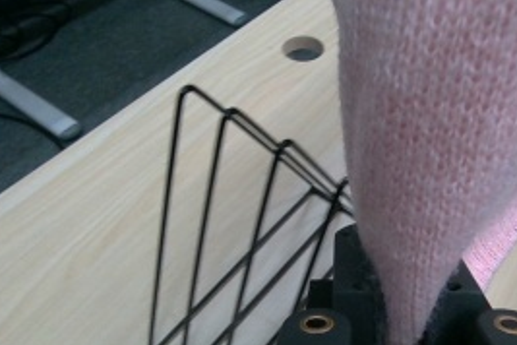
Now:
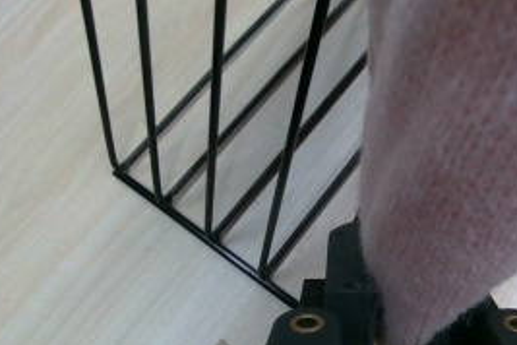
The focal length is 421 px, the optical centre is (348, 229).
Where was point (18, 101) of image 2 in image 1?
[83, 296]
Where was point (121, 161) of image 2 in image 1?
[155, 344]
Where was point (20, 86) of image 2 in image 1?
[86, 285]
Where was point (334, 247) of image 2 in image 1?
on the gripper
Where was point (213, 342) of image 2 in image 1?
out of view
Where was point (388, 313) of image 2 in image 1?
on the gripper
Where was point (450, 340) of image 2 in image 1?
on the gripper
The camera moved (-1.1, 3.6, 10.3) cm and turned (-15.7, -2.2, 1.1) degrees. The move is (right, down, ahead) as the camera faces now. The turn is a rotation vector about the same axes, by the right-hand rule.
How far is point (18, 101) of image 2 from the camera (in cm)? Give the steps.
Same point in image 1: (83, 296)
Lens distortion: small
Corrected for the turn = (83, 296) rotated by (15.7, 2.2, -1.1) degrees = (107, 184)
Disparity in x = 107 - 18 = 89 px
Pixels from centre = 107 - 348 = -241 px
Depth = (focal length * move right - pixels from centre * move ahead) / disparity = (421 * (-1.1) - (-241) * 10.3) / 89 = (-463.1 - (-2482.3)) / 89 = 2019.2 / 89 = 22.7 cm
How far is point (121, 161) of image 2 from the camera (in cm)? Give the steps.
Same point in image 1: (155, 344)
Lens distortion: small
Corrected for the turn = (155, 344) rotated by (15.7, 2.2, -1.1) degrees = (182, 228)
Disparity in y = 228 - 161 = 67 px
Pixels from centre = 228 - 229 = -1 px
Depth = (focal length * move down - pixels from centre * move ahead) / disparity = (421 * 3.6 - (-1) * 10.3) / 67 = (1515.6 - (-10.3)) / 67 = 1525.9 / 67 = 22.8 cm
